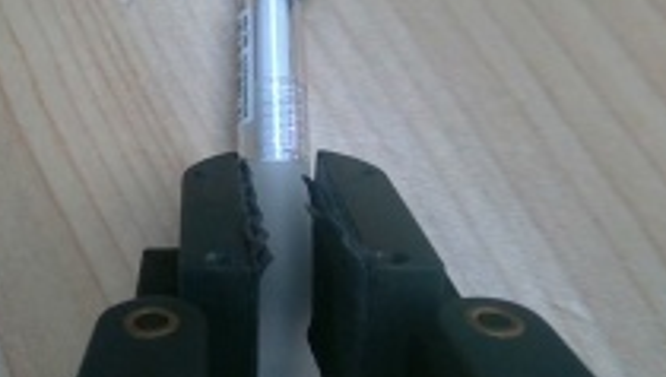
The camera's distance to point (512, 359) comes out to 65mm.
Taking depth into account, point (407, 239) and point (528, 375) are 19mm apart.
Relative to the camera, the pen @ (274, 90) sits at a depth of 97mm.
